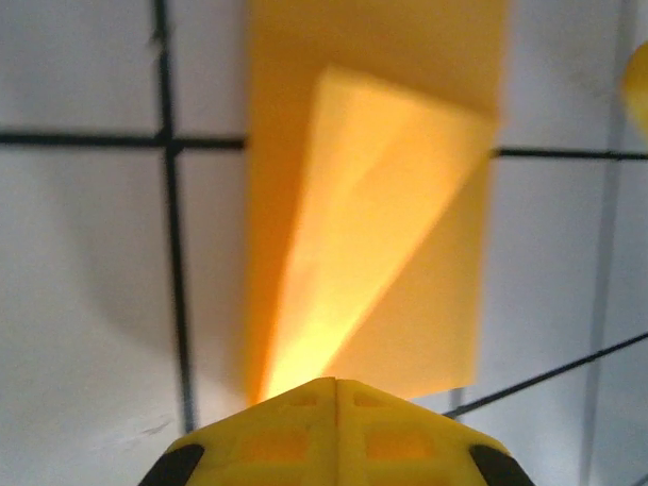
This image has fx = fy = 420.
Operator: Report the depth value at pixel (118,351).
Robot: ~10.0 centimetres
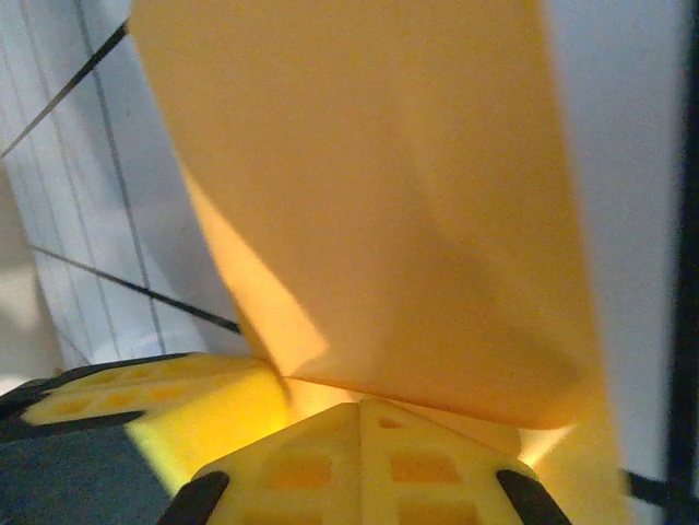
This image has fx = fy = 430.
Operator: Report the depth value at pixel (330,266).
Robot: ~9.3 centimetres
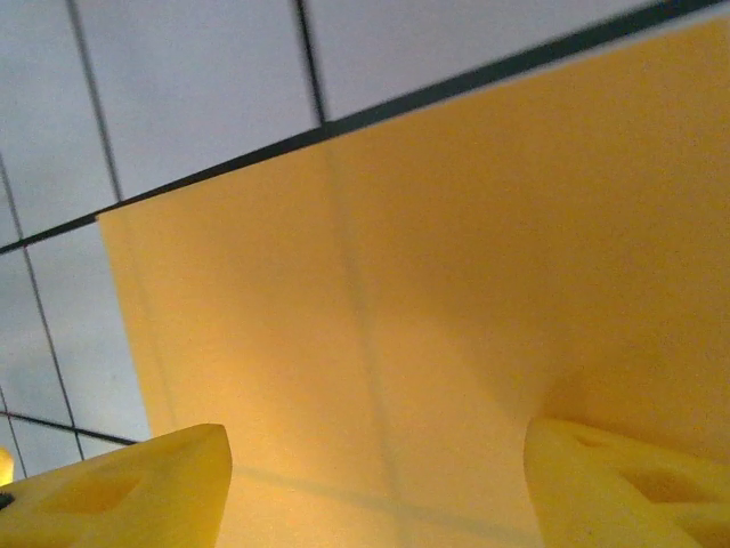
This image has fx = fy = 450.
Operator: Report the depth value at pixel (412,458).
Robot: ~11.5 centimetres
